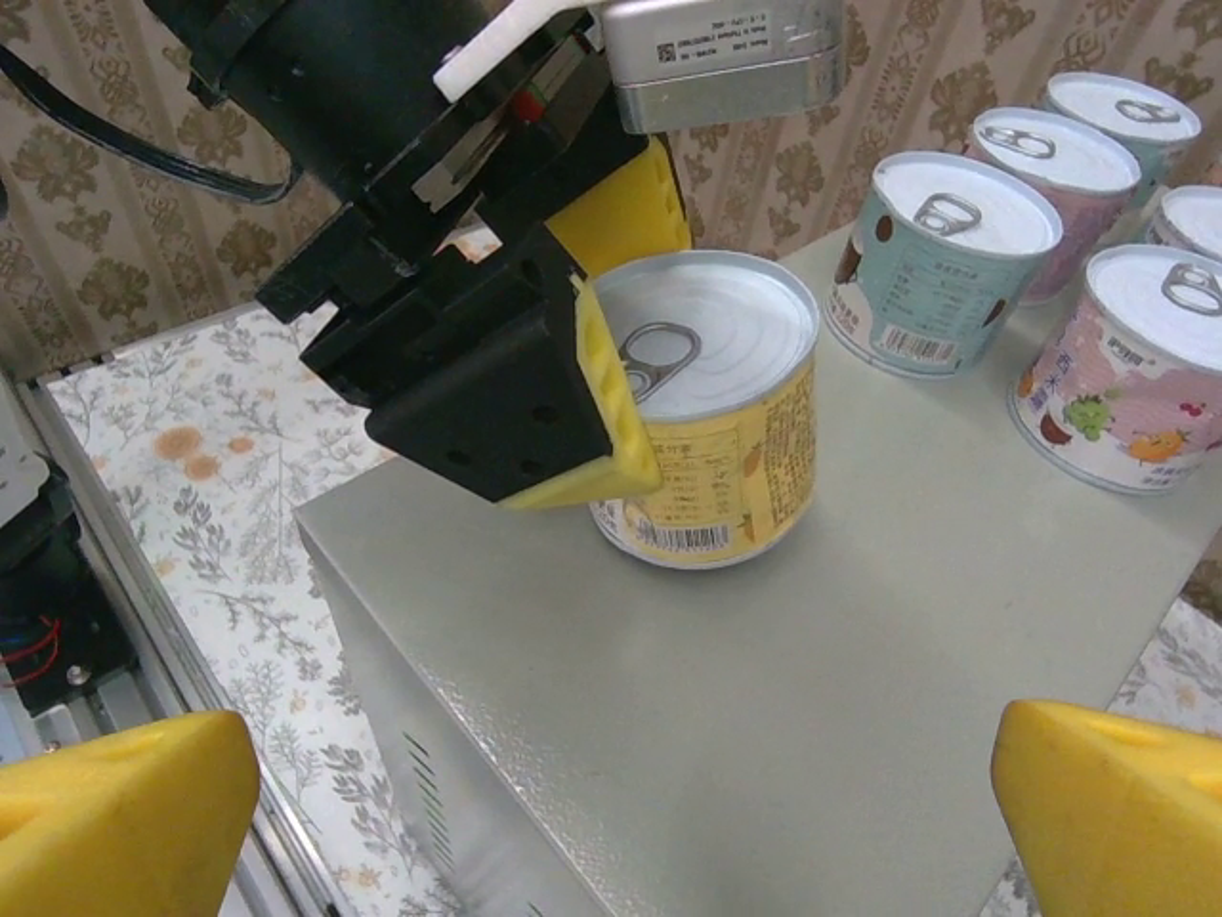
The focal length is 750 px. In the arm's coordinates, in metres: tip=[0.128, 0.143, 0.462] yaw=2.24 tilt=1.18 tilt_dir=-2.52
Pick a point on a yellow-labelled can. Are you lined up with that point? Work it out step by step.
Yellow-labelled can: pixel (722, 425)
Going straight down, the gripper lands at: (572, 916)
Gap right in the image ~ 0.030 m
Gap up in the image ~ 0.092 m
Image right, in the arm's axes = (cos(yaw), sin(yaw)) = (cos(2.24), sin(2.24)) = (-0.620, 0.784)
Image up, in the arm's axes = (-sin(yaw), cos(yaw)) = (-0.784, -0.620)
Move = gap right * image right + gap up * image up = 0.030 * (-0.620, 0.784) + 0.092 * (-0.784, -0.620) = (-0.091, -0.034) m
New position = tip + move = (0.128, 0.143) + (-0.091, -0.034) = (0.037, 0.109) m
Length of the move = sqrt((-0.091)**2 + (-0.034)**2) = 0.097 m
Lined up (within 0.02 m)? 0.097 >= 0.02, so no
